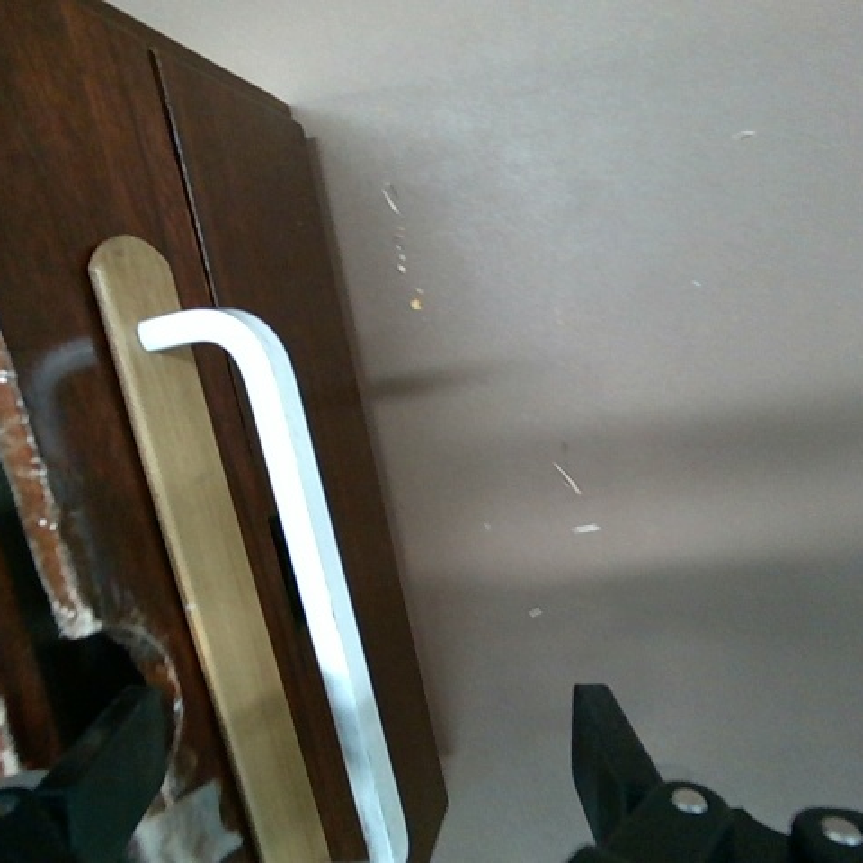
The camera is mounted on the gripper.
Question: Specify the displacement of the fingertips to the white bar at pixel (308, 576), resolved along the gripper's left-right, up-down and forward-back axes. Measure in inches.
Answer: left by 0.6 in, up by 1.1 in, forward by 0.2 in

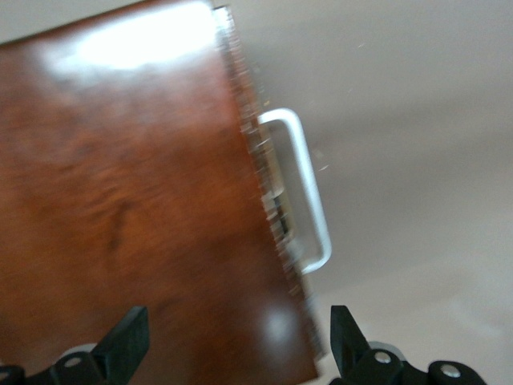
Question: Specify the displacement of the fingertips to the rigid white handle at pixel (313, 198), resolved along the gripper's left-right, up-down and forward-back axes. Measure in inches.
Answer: right by 3.6 in, up by 1.3 in, forward by 12.0 in

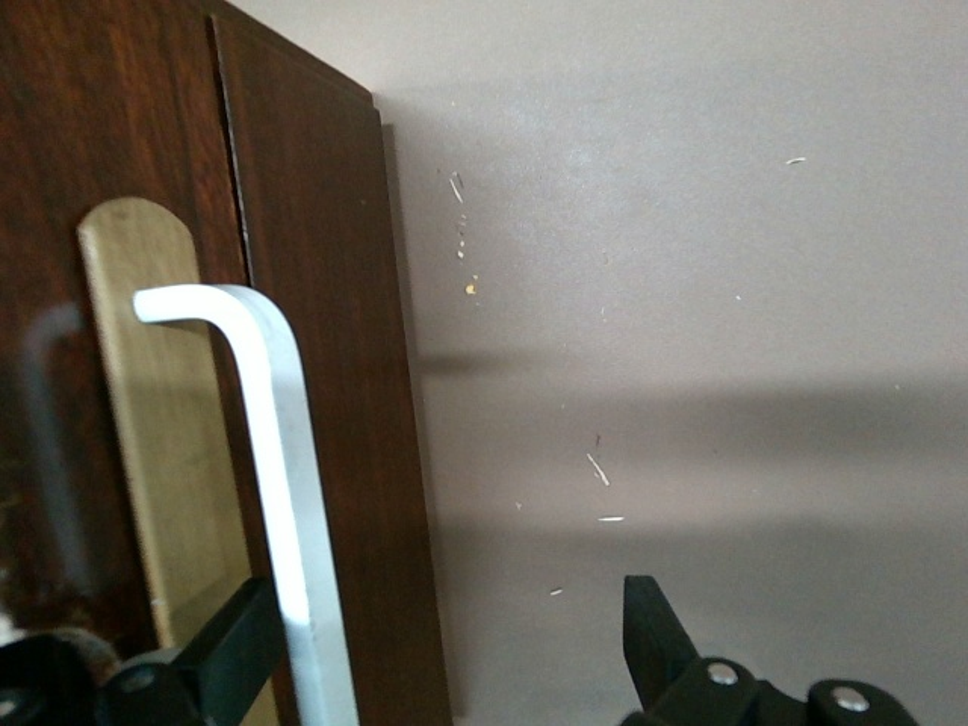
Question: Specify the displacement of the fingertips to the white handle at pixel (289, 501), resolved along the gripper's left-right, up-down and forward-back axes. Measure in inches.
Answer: left by 1.3 in, up by 1.4 in, back by 1.3 in

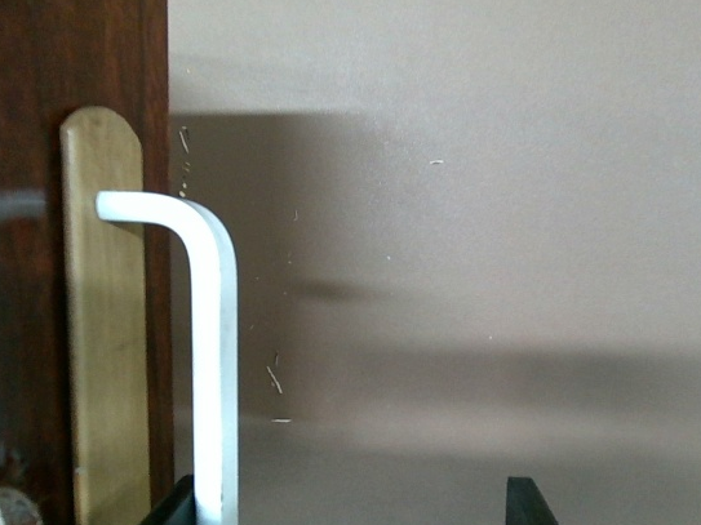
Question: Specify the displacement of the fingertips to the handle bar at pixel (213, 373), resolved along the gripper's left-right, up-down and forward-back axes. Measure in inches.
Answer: left by 1.4 in, up by 1.9 in, back by 1.4 in

